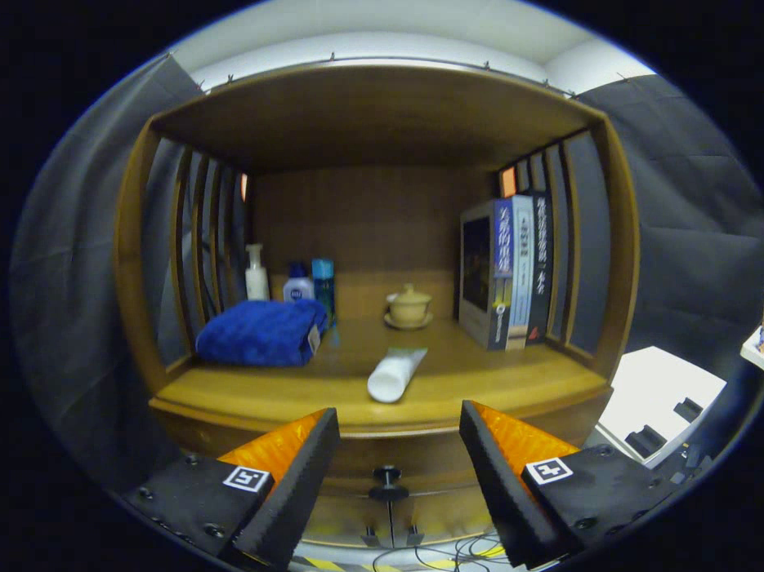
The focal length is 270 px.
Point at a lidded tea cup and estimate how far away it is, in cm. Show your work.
Pixel: (409, 308)
Opposite edges: (386, 306), (431, 306)
Apparent span = 431 − 386 = 45 px
Physical span ≈ 8.1 cm
Distance = focal length × physical span / apparent span = 270 × 8.1 / 45 = 48.6 cm
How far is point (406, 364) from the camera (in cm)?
27.5
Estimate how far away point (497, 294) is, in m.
0.352
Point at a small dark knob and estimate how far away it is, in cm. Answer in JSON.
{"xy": [386, 473], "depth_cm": 21.4}
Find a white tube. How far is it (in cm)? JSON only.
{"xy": [395, 373], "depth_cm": 24.1}
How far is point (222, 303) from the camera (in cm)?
39.2
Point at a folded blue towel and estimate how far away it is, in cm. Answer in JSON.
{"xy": [263, 332], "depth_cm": 31.7}
